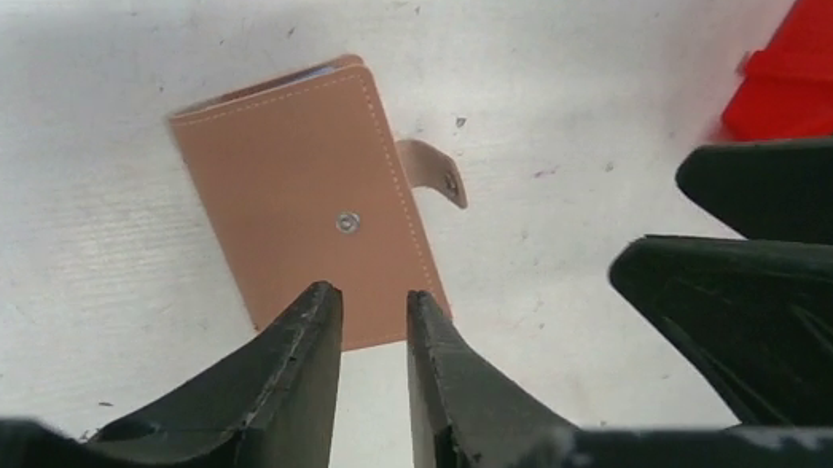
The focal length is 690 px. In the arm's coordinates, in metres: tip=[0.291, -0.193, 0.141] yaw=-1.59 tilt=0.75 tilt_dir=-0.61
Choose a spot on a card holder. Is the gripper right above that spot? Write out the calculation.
Card holder: at (306, 179)
Going straight down, the gripper lands at: (240, 193)
Offset right in the picture: about 0.020 m
Offset up in the picture: about 0.006 m
Picture right, in the arm's axes = (cos(yaw), sin(yaw)) = (cos(-1.59), sin(-1.59)) = (-0.019, -1.000)
Picture up, in the arm's axes = (-sin(yaw), cos(yaw)) = (1.000, -0.019)
Move = offset right * picture right + offset up * picture up = 0.020 * (-0.019, -1.000) + 0.006 * (1.000, -0.019) = (0.006, -0.020) m
Target = tip + move = (0.291, -0.193) + (0.006, -0.020) = (0.297, -0.213) m
Length of the move = sqrt(0.006^2 + (-0.020)^2) = 0.021 m
Lined up (within 0.02 m)? 0.021 >= 0.02, so no
